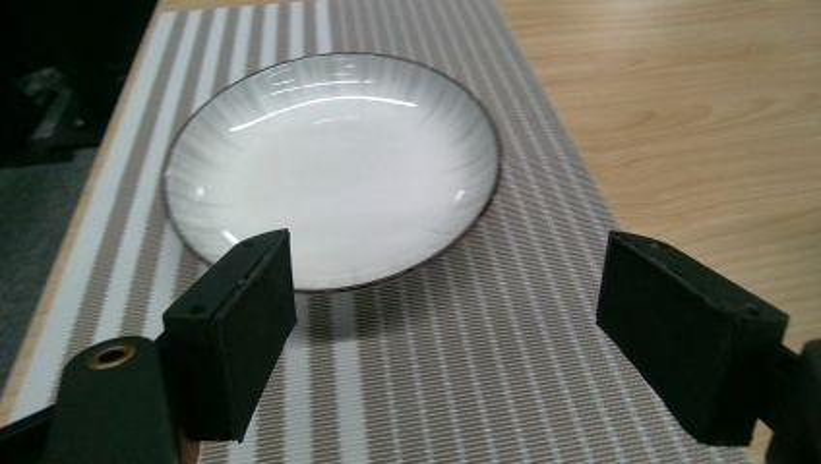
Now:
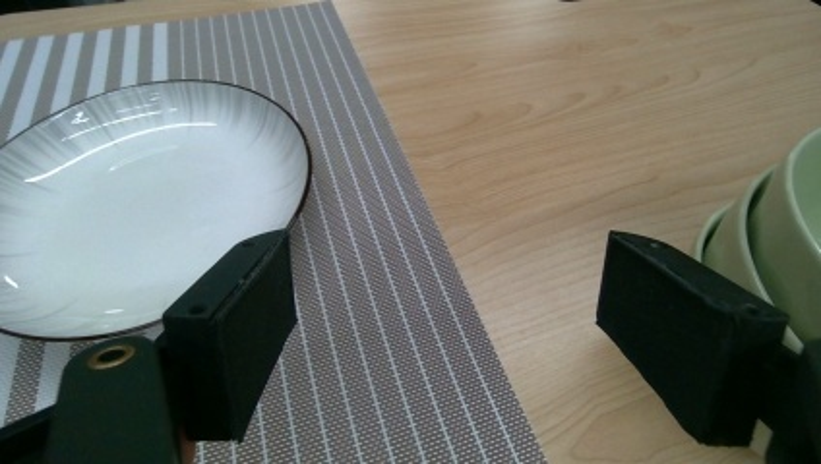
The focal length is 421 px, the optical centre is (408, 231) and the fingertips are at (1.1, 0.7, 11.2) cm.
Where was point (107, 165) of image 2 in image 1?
[283, 129]
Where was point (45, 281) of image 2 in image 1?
[239, 233]
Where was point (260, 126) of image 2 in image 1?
[434, 105]
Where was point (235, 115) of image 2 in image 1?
[408, 91]
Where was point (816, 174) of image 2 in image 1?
out of view
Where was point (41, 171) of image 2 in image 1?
[230, 127]
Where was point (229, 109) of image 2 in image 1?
[403, 85]
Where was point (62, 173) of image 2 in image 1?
[246, 131]
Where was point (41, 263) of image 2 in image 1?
[234, 216]
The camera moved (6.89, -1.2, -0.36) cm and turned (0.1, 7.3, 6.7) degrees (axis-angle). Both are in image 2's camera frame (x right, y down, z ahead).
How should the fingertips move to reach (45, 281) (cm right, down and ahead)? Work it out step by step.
Match in image 1: (239, 233)
Lens distortion: small
With the camera's turn undone = (239, 233) rotated by (-0.1, -7.3, -6.7) degrees = (175, 258)
Parallax in x = 175 - 45 = 130 px
Pixels from centre = 175 - 408 = -233 px
Depth = (focal length * move right - pixels from centre * move ahead) / parallax = (421 * 6.89 - (-233) * (-0.36)) / 130 = (2900.69 - 83.88) / 130 = 2816.81 / 130 = 21.7 cm
Right of the camera ≈ -19.0 cm
Down from the camera ≈ 2.6 cm
Offset = (right, down, depth) - fingertips = (-19.0, 2.6, 21.7) - (1.1, 0.7, 11.2) = (-20.1, 1.9, 10.5) cm
Between the fingers? no
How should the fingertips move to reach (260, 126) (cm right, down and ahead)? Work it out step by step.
Match in image 1: (434, 105)
Lens distortion: small
With the camera's turn undone = (434, 105) rotated by (-0.1, -7.3, -6.7) degrees = (366, 106)
Parallax in x = 366 - 260 = 106 px
Pixels from centre = 366 - 408 = -42 px
Depth = (focal length * move right - pixels from centre * move ahead) / parallax = (421 * 6.89 - (-42) * (-0.36)) / 106 = (2900.69 - 15.12) / 106 = 2885.57 / 106 = 27.2 cm
Right of the camera = (x - centre x) * depth / focal length = (260 - 408) * 27.2 / 421 = -9.6 cm
Down from the camera = (y - centre y) * depth / focal length = (126 - 231) * 27.2 / 421 = -6.8 cm
Offset = (right, down, depth) - fingertips = (-9.6, -6.8, 27.2) - (1.1, 0.7, 11.2) = (-10.7, -7.5, 16.0) cm
Between the fingers? no
